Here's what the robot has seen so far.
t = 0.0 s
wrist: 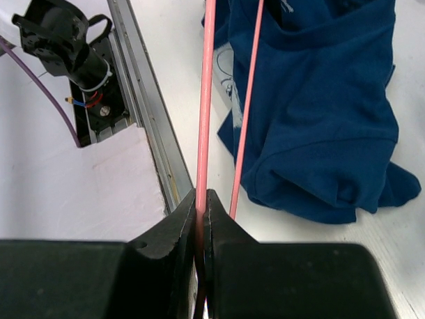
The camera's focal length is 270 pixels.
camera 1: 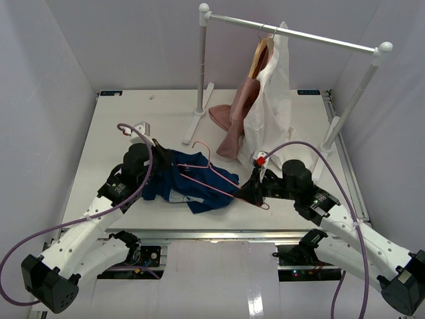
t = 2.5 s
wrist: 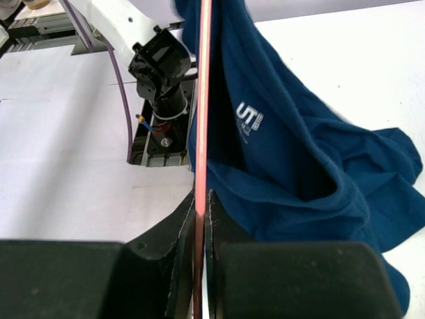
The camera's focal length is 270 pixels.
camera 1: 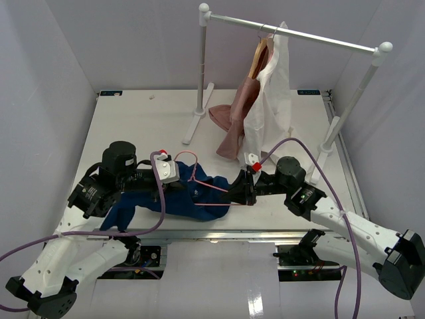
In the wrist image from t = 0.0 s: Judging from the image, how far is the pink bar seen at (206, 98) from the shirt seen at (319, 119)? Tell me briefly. Around 157 millimeters, point to point.
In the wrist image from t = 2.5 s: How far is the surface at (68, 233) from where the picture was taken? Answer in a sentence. It's roughly 412 millimeters from the lens.
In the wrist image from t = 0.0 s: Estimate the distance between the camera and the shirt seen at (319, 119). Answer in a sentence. I'd estimate 238 millimeters.
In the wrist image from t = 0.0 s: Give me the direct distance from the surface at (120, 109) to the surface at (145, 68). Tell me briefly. Around 87 millimeters.
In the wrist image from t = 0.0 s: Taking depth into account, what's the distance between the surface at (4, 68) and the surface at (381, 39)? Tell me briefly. Somewhere around 734 millimeters.
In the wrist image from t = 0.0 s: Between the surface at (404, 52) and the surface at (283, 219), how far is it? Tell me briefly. 249 millimeters or so.
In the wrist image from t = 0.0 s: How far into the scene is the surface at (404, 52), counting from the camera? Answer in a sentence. The surface at (404, 52) sits about 325 millimeters away.
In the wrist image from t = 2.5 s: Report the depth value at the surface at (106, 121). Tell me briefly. Looks like 546 millimeters.
